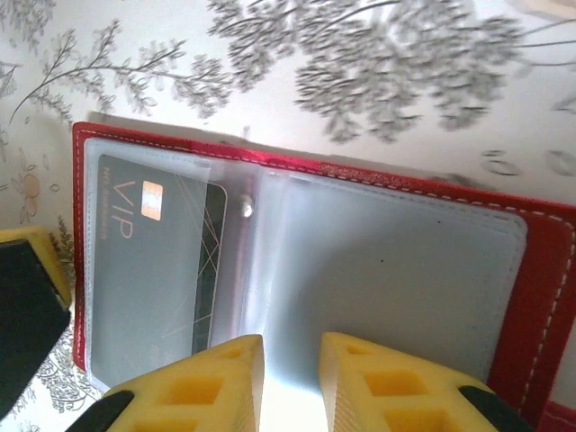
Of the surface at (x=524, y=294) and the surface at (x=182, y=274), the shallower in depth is the surface at (x=524, y=294).
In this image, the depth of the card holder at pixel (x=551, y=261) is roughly seven centimetres.
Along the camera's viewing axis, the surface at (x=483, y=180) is seven centimetres out.
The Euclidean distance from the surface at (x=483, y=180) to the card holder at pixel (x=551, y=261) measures two centimetres.
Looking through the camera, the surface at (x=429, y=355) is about eight centimetres away.
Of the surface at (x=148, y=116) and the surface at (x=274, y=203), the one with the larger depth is the surface at (x=148, y=116).
